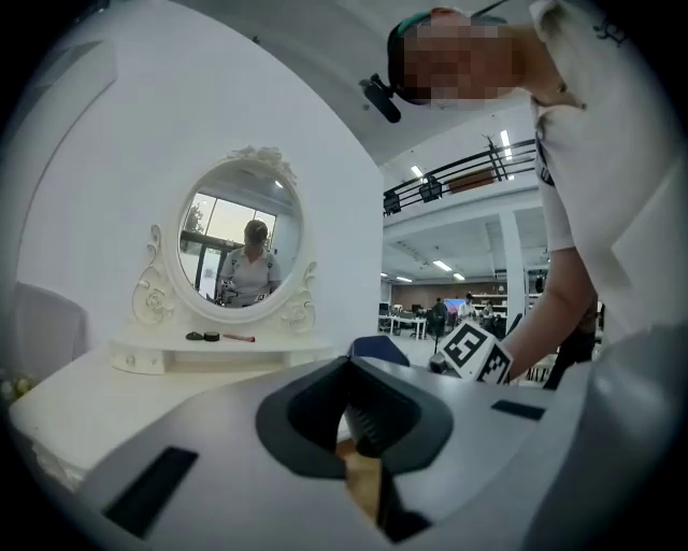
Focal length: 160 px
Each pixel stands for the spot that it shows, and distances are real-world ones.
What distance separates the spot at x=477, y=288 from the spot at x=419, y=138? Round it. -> 4.9 metres.
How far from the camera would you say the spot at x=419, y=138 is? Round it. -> 2.8 metres.
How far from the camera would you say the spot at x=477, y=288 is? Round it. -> 4.6 metres.
